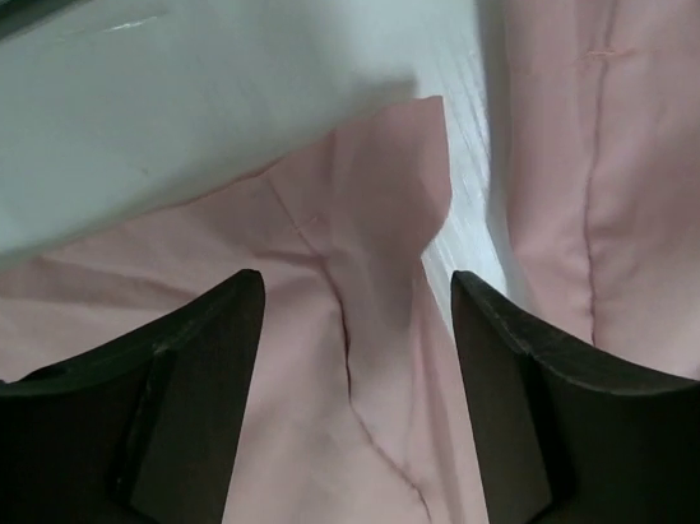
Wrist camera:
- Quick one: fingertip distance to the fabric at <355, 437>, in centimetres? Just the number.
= 7.6
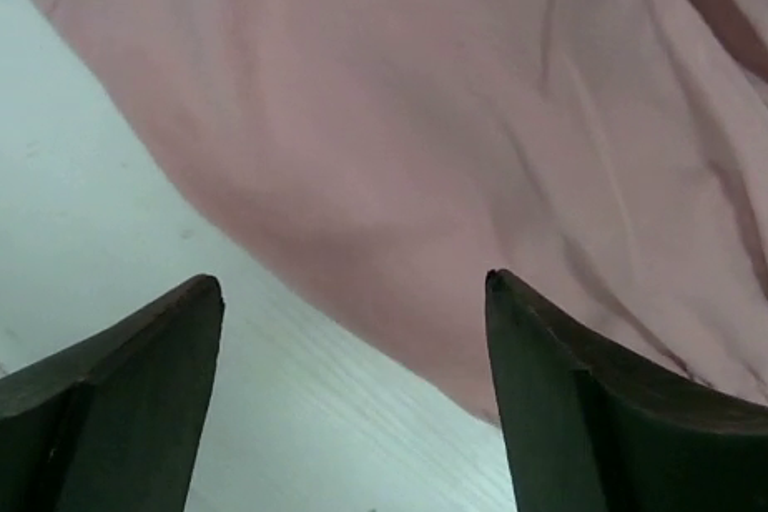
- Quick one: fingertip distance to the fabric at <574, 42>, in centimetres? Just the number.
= 15.9
